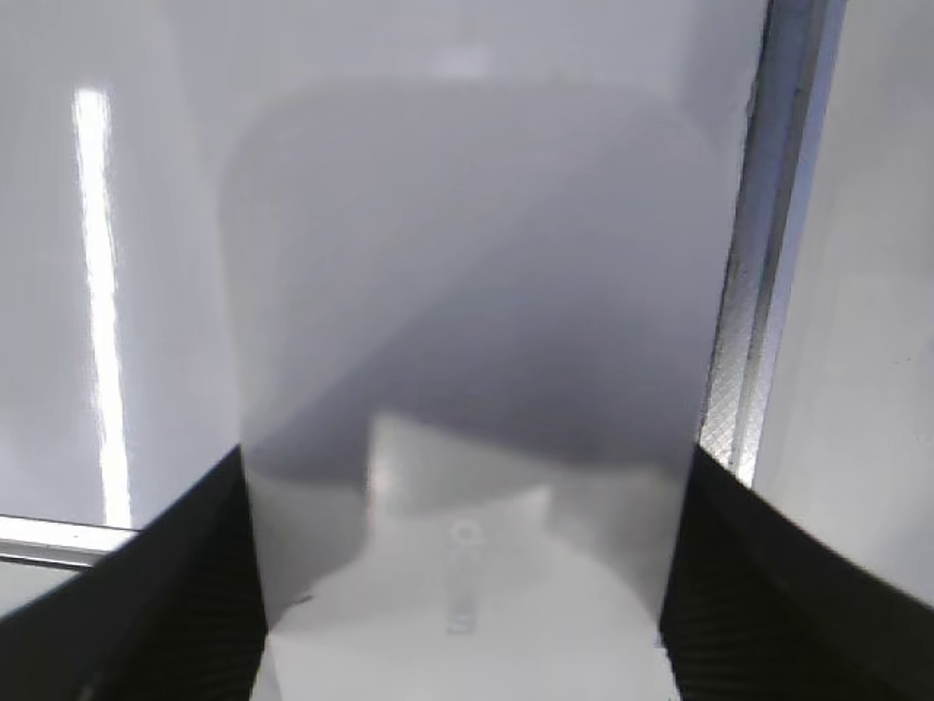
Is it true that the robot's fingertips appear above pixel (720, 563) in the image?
yes
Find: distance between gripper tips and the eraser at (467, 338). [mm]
approximately 32 mm
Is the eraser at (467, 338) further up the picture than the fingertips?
yes
